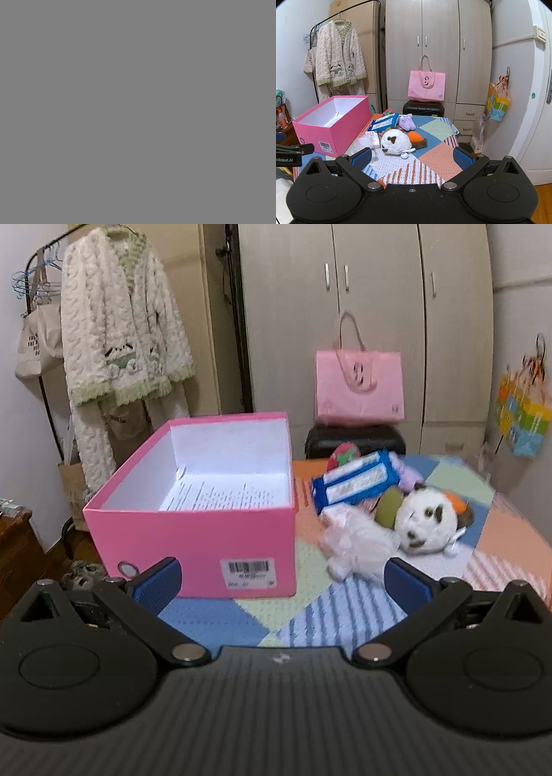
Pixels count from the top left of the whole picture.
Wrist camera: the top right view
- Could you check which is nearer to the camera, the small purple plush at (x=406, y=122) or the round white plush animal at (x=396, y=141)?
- the round white plush animal
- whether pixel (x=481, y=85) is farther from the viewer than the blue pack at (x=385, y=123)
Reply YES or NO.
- YES
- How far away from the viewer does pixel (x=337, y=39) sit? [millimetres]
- Maybe 821mm.
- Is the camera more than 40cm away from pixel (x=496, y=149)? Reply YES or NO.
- YES
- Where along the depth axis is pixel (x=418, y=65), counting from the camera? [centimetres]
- That's 111.3cm.
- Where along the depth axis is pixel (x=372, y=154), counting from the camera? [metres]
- Pixel (x=372, y=154) sits about 0.360m away.
